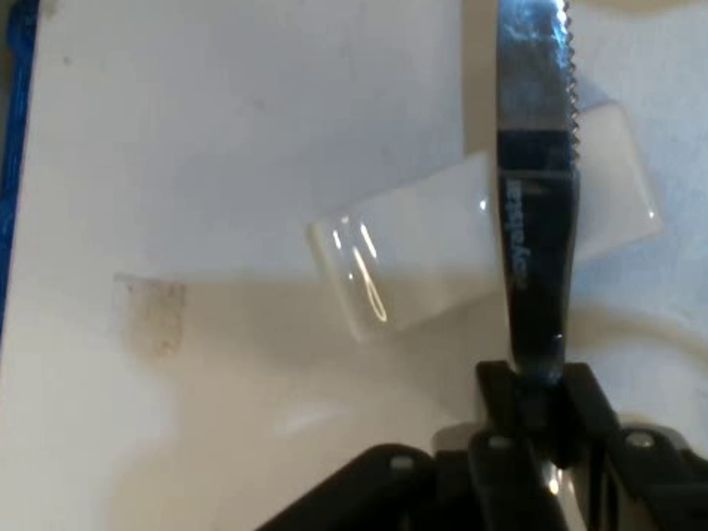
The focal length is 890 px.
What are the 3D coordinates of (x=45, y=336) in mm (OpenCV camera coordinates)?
(-78, 18, 230)

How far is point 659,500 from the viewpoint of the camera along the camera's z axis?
0.113 meters

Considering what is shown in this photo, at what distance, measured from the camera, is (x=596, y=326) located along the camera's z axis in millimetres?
209

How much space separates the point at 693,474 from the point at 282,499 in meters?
0.118

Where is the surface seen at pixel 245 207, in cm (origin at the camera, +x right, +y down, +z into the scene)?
(-2.7, -1.4, 22.2)

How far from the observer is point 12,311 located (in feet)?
0.759

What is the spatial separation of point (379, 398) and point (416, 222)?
47mm

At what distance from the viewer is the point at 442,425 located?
8.47 inches

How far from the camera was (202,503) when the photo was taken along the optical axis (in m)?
0.225

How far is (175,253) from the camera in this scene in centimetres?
22.5

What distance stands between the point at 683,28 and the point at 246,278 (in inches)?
4.66

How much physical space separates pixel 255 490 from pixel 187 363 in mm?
36

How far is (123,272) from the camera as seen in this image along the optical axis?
227 millimetres

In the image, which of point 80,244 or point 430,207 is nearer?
point 430,207

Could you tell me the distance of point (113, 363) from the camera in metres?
0.228

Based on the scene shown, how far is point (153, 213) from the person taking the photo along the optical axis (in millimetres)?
225

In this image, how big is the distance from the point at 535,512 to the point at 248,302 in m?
0.122

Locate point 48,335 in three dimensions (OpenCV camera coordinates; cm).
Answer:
(-7.7, 1.8, 23.0)

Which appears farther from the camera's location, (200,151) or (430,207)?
(200,151)

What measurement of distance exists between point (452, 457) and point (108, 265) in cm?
11.7
